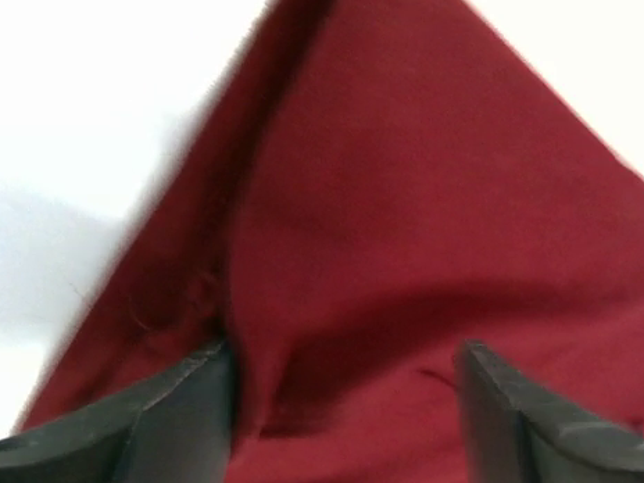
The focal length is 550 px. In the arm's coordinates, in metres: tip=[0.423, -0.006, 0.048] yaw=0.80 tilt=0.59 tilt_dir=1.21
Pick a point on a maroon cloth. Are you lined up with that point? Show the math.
Maroon cloth: pixel (386, 199)
Where the gripper would land: (310, 306)
Error right in the picture: about 0.025 m
Error up in the picture: about 0.029 m
Picture right, in the arm's axes = (cos(yaw), sin(yaw)) = (cos(0.80), sin(0.80)) = (0.697, 0.717)
Picture up, in the arm's axes = (-sin(yaw), cos(yaw)) = (-0.717, 0.697)
Move = error right * picture right + error up * picture up = 0.025 * (0.697, 0.717) + 0.029 * (-0.717, 0.697) = (-0.003, 0.038) m
New position = tip + move = (0.423, -0.006) + (-0.003, 0.038) = (0.420, 0.032) m
Distance to move = sqrt((-0.003)^2 + 0.038^2) = 0.038 m
Lined up (within 0.02 m)? 0.038 >= 0.02, so no
